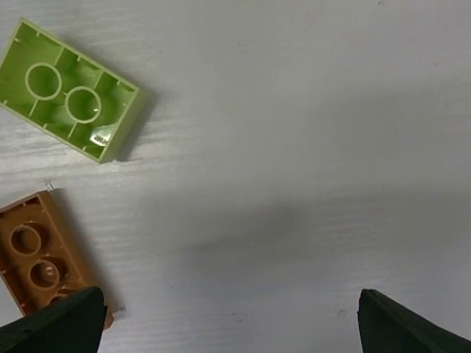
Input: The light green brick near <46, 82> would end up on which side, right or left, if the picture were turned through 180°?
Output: right
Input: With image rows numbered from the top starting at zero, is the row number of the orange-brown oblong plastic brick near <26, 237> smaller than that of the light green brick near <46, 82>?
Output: no
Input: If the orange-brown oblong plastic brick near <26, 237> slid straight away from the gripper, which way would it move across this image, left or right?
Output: left
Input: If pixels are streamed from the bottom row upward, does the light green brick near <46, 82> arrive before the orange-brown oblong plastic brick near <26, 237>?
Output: no
